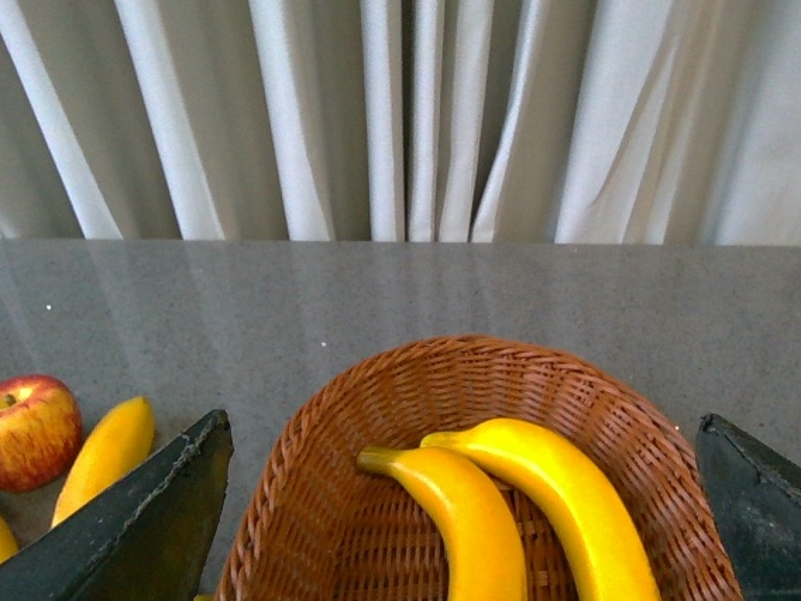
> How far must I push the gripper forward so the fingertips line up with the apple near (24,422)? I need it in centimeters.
Approximately 19.4 centimeters.
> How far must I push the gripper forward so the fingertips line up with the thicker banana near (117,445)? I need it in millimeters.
Approximately 191 millimeters.
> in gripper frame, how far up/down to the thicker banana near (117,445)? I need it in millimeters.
192 millimeters down.
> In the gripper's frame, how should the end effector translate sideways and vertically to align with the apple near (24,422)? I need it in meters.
0.261 meters to the left, 0.176 meters down.
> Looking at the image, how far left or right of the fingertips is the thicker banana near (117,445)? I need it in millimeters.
203 millimeters to the left.
